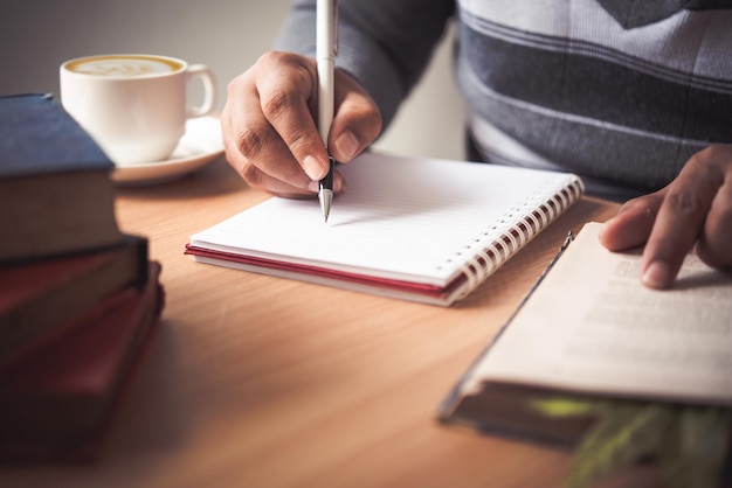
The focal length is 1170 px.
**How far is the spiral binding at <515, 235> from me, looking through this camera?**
67.2 cm

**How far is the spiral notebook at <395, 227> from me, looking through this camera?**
68.1 cm

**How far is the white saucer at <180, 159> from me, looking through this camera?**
80.2 cm

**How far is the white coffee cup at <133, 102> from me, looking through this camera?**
76.1 cm

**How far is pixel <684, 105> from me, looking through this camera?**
83.8 cm

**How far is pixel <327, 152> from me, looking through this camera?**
72.2 cm

